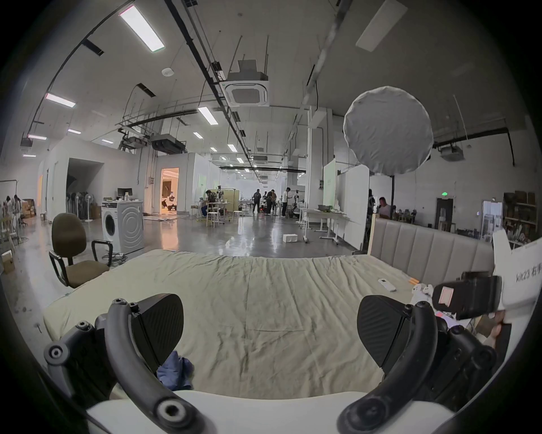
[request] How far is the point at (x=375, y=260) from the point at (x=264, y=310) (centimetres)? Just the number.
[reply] 106.0
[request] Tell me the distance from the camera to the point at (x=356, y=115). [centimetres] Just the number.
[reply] 107.6
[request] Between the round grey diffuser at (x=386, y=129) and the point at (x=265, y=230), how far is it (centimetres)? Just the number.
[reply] 425.3
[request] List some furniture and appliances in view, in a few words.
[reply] Bed, office chair, front-loading washing machine, tables
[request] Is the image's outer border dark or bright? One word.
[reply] Dark
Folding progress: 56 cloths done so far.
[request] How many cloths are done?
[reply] 56 cloths
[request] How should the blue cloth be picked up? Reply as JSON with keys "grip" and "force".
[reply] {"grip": "pinch a fold of the fabric", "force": "gentle"}
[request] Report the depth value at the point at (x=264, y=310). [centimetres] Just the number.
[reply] 60.4
